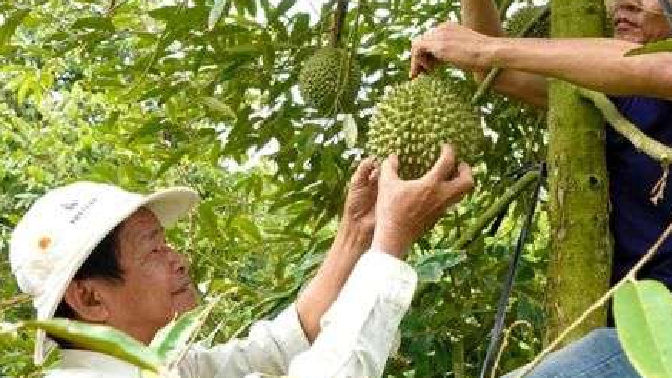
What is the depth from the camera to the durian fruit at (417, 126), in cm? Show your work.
Edge pixels: (366, 132), (484, 133)
Actual size across the line of sight: about 16.9 cm
Size in pixels = sqrt((484 - 366)^2 + (133 - 132)^2) = 118 px
Focal length: about 1050 px
Depth = focal length * actual size / size in pixels = 1050 * 16.9 / 118 = 150.4 cm
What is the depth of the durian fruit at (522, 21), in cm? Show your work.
Edge pixels: (504, 21), (549, 21)
Actual size across the line of sight: about 8.4 cm
Size in pixels = 549 - 504 = 45 px
Depth = focal length * actual size / size in pixels = 1050 * 8.4 / 45 = 196.0 cm
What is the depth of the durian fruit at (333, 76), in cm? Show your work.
Edge pixels: (330, 46), (330, 115)
Actual size across the line of sight: about 12.4 cm
Size in pixels = 115 - 46 = 69 px
Depth = focal length * actual size / size in pixels = 1050 * 12.4 / 69 = 188.7 cm
